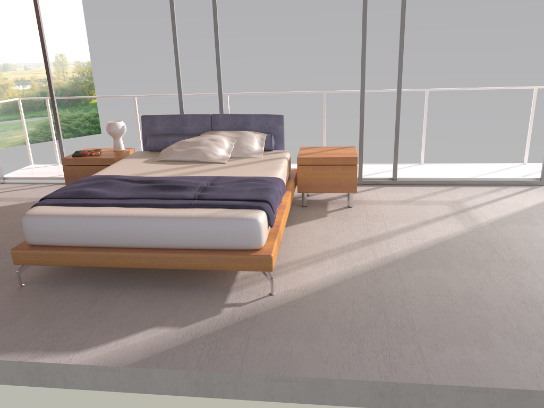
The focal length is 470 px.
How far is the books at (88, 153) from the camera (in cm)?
543.8
